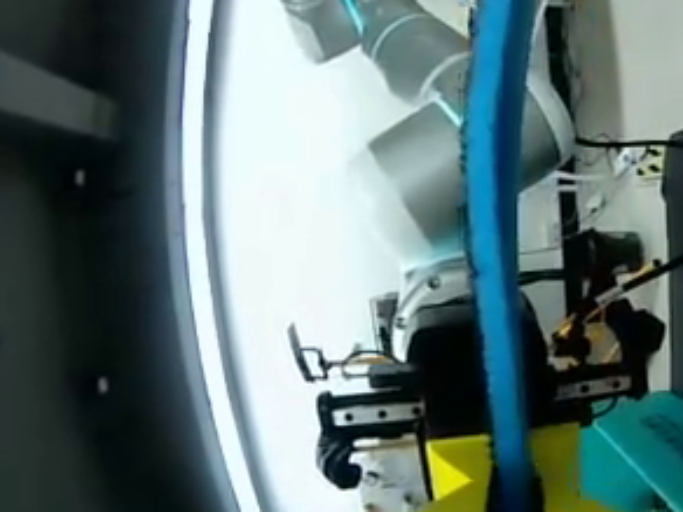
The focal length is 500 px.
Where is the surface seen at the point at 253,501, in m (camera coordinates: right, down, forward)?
(-0.739, 1.690, 3.212)

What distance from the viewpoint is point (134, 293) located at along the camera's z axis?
3.195 meters

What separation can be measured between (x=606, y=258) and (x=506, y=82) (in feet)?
8.468

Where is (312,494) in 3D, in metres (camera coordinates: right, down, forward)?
(-0.309, 1.704, 3.335)

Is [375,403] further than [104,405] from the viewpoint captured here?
No

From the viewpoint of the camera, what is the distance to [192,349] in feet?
10.270

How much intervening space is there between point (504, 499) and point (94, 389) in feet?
12.070

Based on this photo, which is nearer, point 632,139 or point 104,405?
point 632,139

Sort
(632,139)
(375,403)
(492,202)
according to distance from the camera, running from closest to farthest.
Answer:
(492,202), (375,403), (632,139)

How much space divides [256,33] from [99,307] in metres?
2.145

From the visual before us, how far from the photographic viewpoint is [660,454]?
1.470ft

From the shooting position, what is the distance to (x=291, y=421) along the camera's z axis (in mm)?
3375

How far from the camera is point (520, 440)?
8.0cm

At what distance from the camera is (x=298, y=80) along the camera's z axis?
325.4cm

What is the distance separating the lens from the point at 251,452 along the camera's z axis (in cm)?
342.8

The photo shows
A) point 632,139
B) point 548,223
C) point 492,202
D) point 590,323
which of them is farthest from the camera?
point 548,223

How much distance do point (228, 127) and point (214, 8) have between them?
3.105 ft

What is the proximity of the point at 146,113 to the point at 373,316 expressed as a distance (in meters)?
2.116

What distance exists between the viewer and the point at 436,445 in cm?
14.4

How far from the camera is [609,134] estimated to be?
242.8 centimetres

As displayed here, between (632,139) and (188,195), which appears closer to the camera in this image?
(632,139)

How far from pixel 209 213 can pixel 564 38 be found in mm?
2741

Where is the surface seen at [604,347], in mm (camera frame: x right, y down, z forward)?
(1564, 546, 2620)
